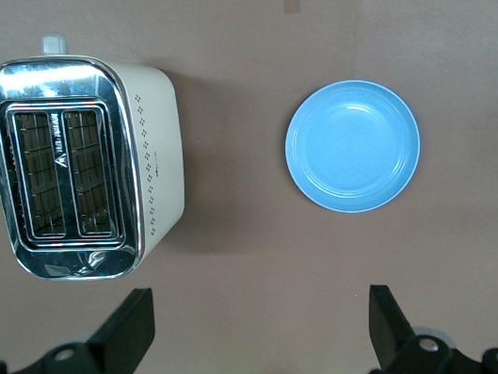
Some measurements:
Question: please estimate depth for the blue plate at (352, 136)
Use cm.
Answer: 55.2 cm

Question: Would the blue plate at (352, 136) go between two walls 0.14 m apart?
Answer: no

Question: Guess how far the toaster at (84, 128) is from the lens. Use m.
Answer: 0.397 m

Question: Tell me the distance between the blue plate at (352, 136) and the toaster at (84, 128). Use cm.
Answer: 35.6 cm

